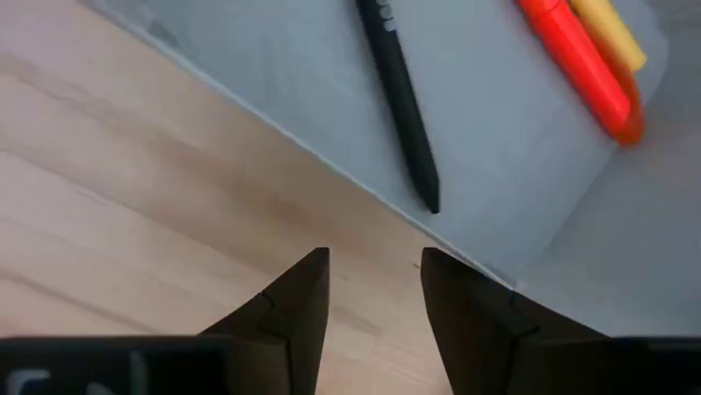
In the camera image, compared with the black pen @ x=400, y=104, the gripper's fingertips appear lower.
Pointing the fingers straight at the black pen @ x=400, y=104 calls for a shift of 0.01 m to the right and 0.04 m up.
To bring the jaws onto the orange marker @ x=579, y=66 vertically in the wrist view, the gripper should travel 0.06 m up.
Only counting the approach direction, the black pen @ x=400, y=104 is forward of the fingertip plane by 0.03 m.
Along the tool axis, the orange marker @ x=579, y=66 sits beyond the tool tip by 0.05 m.
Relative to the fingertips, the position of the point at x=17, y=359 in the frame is lower.
